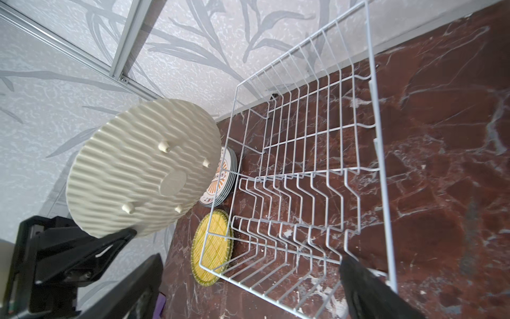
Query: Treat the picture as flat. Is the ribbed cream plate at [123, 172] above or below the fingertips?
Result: above
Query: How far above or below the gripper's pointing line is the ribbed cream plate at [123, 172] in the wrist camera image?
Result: up 0.005 meters
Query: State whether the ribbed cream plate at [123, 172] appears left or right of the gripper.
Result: left
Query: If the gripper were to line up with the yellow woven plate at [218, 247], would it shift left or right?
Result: left
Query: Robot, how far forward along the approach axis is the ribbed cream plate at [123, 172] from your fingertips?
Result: 0.081 meters
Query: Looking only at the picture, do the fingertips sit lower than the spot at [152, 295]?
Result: no
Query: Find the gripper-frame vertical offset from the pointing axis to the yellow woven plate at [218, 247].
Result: down 0.334 meters
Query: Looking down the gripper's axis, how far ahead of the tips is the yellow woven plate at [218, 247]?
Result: 0.281 meters
